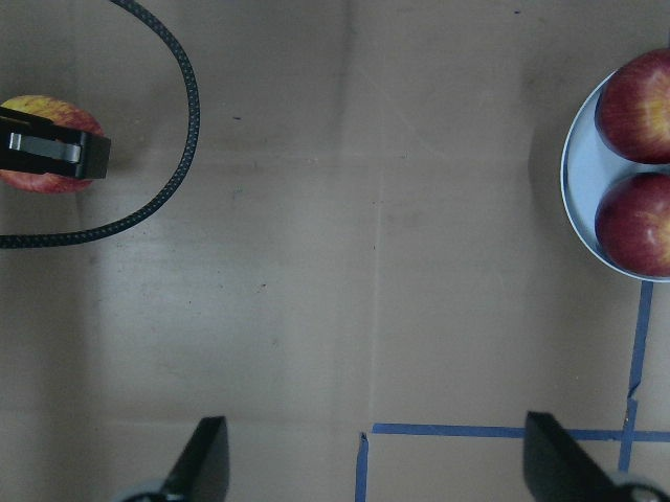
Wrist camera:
how far till the fingertips are even with the plate at [592, 167]

Around 0.239 m.

Is the apple at [633, 101] still farther away than 0.1 m along the line the tool tip is pointing? (yes/no)

Yes.

In the wrist view, how should the gripper be shifted to sit in line with the plate at [592, 167]?

Right 0.192 m; up 0.104 m.

Is the apple at [633, 101] positioned to the left or right of the gripper in this frame?

Right.

Vertical misalignment, gripper frame, to the apple at [633, 101]: how much and which way?

Up 0.144 m.

